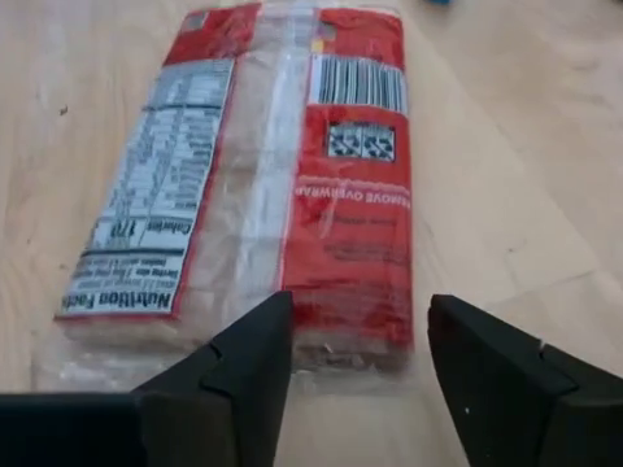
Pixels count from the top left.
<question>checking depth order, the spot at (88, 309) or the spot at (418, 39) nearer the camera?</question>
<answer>Pretty sure it's the spot at (88, 309).</answer>
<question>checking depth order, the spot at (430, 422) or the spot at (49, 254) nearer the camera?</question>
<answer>Pretty sure it's the spot at (430, 422).</answer>
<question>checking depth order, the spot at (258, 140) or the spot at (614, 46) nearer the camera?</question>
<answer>Pretty sure it's the spot at (258, 140).</answer>
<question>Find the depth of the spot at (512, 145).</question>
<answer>Estimated at 0.154 meters.</answer>
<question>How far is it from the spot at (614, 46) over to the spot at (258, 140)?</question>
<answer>It's about 0.165 meters.</answer>
